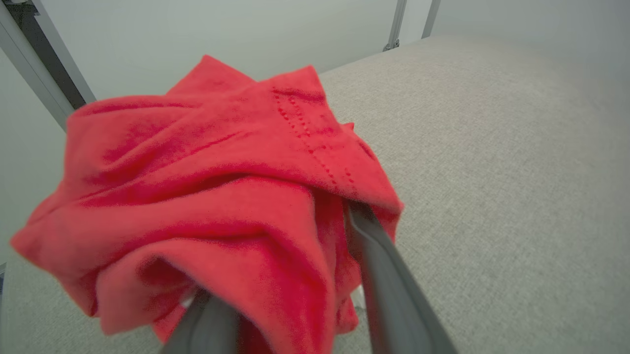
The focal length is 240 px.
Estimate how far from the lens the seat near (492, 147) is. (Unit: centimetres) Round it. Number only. 27
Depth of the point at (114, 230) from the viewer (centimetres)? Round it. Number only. 7
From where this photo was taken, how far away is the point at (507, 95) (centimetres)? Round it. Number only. 36
